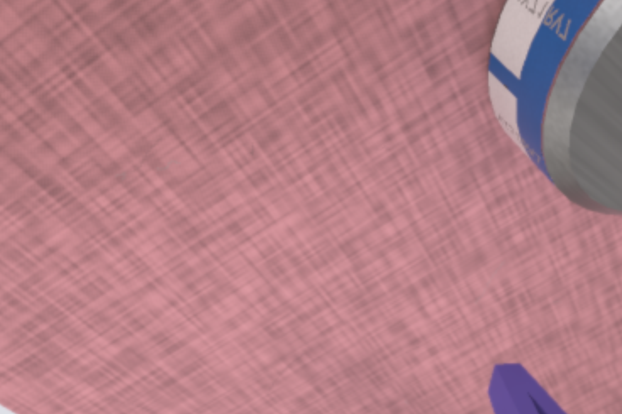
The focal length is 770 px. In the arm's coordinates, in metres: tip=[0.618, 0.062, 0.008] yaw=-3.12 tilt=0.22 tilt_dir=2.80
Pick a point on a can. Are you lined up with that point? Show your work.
Can: at (605, 43)
Going straight down, the gripper lands at: (157, 154)
Error right in the picture ≈ 0.091 m
Error up in the picture ≈ 0.033 m
Picture right, in the arm's axes = (cos(yaw), sin(yaw)) = (cos(-3.12), sin(-3.12)) = (-1.000, -0.022)
Picture up, in the arm's axes = (-sin(yaw), cos(yaw)) = (0.022, -1.000)
Move = error right × picture right + error up × picture up = 0.091 × (-1.000, -0.022) + 0.033 × (0.022, -1.000) = (-0.090, -0.035) m
Target = tip + move = (0.618, 0.062) + (-0.090, -0.035) = (0.528, 0.027) m
Distance to move = √((-0.090)² + (-0.035)²) = 0.097 m
Lined up (within 0.02 m)? 0.097 ≥ 0.02, so no
